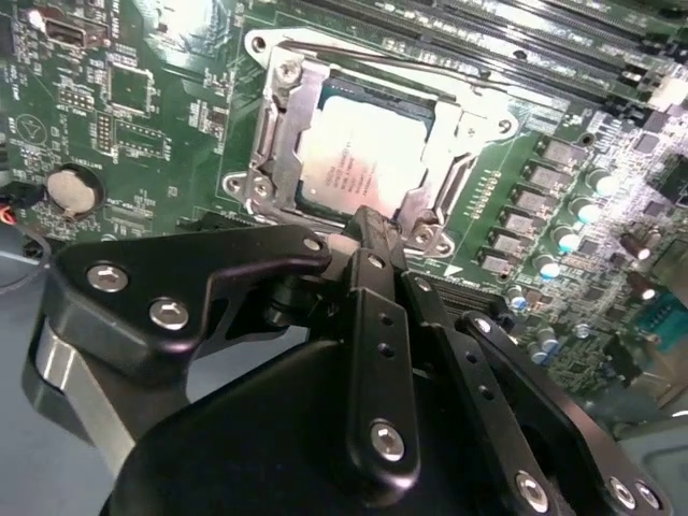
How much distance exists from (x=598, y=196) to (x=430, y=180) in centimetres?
7.0

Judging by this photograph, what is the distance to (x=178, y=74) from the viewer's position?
159 mm

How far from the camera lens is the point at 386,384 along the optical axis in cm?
7.4

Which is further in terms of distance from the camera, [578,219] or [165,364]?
[578,219]

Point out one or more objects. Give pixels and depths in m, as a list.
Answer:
- socket [366,151]: 0.161 m

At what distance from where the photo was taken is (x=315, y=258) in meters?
0.111

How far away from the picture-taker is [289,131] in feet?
0.526

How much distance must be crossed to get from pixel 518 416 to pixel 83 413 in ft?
0.300

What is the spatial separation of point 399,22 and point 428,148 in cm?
4.5

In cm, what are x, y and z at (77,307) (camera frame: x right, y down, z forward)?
(-4.1, 0.8, 6.5)

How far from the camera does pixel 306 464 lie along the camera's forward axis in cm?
6.2

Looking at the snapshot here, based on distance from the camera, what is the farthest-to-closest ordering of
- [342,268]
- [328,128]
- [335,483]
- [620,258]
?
[620,258] → [328,128] → [342,268] → [335,483]

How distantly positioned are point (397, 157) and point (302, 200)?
0.042 m

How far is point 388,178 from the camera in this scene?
167mm

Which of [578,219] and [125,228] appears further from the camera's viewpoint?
[125,228]

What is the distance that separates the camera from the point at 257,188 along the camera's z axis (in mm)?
175

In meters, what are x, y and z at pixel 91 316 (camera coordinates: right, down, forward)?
(-0.039, 0.009, 0.065)

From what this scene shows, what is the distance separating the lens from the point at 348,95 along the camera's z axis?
15.3 centimetres
